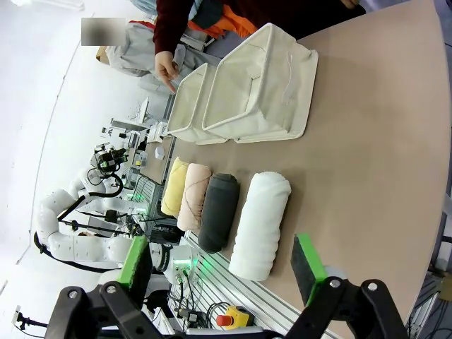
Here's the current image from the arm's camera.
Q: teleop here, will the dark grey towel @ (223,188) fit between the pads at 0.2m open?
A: yes
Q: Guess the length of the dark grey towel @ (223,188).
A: The true length of the dark grey towel @ (223,188), not its pixel size, is 0.207m.
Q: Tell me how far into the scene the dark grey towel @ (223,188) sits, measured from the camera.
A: In this image, the depth of the dark grey towel @ (223,188) is roughly 0.633m.
